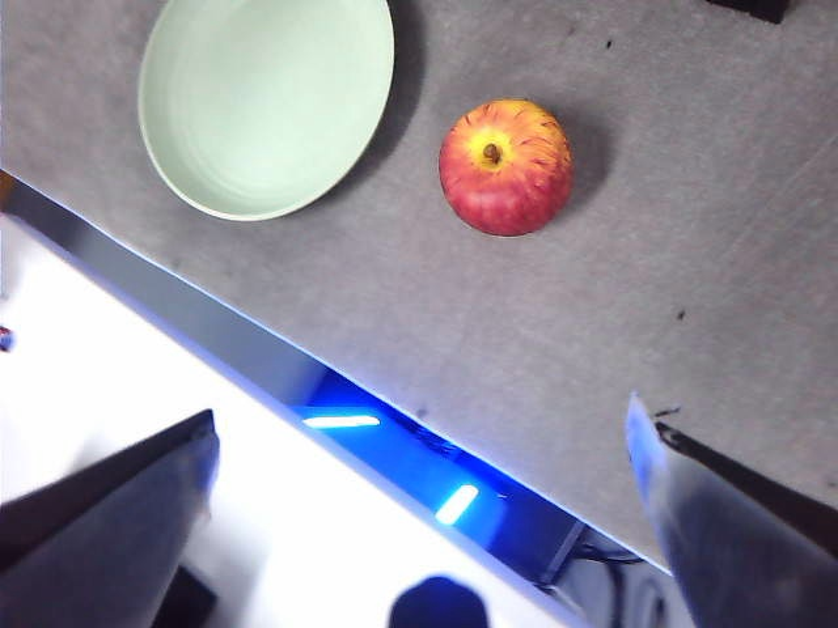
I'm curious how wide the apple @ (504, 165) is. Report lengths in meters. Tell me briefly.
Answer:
The true width of the apple @ (504, 165) is 0.071m.
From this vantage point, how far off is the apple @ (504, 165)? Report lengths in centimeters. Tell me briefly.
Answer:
The z-distance from the camera to the apple @ (504, 165) is 30.4cm.
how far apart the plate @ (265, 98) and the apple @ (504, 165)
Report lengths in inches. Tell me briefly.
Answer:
The plate @ (265, 98) and the apple @ (504, 165) are 8.2in apart.
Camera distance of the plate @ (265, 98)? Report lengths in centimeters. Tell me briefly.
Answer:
Looking through the camera, the plate @ (265, 98) is about 42.0cm away.
